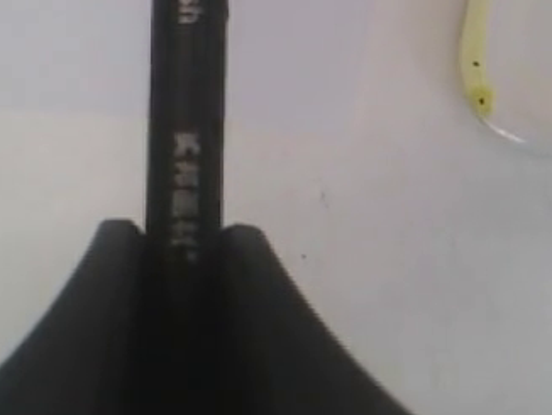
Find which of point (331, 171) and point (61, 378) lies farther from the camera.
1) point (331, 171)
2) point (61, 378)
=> 1
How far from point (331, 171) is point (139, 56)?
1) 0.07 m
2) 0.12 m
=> 1
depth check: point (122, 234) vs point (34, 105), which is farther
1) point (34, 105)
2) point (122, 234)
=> 1
